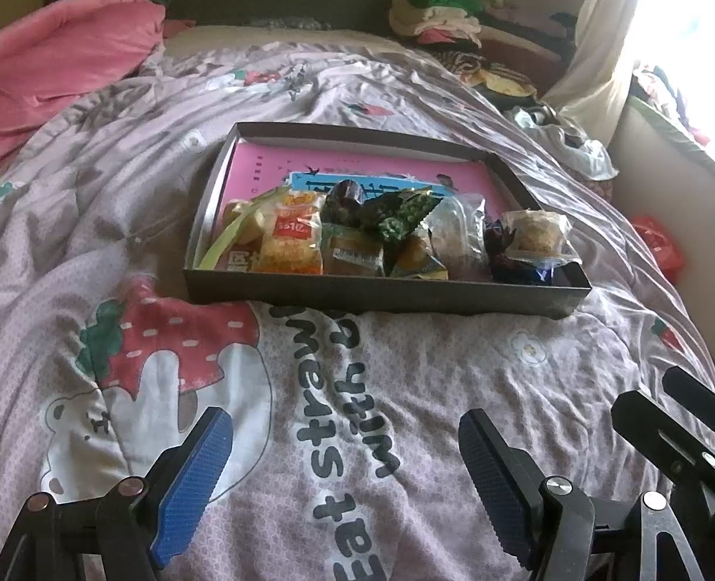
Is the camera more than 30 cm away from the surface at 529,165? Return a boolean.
true
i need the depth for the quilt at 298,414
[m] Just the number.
0.177
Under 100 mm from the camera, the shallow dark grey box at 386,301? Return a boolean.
false
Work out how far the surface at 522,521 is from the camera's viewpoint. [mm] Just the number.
61
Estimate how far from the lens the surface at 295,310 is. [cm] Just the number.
21.2
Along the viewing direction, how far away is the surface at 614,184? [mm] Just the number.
1434
